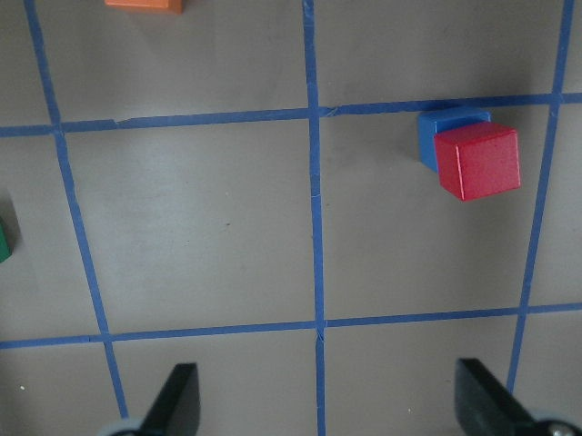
closest to lens, the point at column 268, row 204 or the point at column 184, row 371:
the point at column 184, row 371
the point at column 78, row 329 distance from lens:
47.6 centimetres
the point at column 404, row 398 depth estimate:
52.7 centimetres
the point at column 261, row 348 depth (from camera):
49.4 centimetres
d(the point at column 78, row 329, the point at column 404, row 398):
39.6 centimetres
the point at column 88, row 407 camera depth:
51.4 centimetres
the point at column 302, row 290 observed depth:
46.9 centimetres
real distance the point at column 88, row 407 to the point at column 261, row 348:
22.8 centimetres
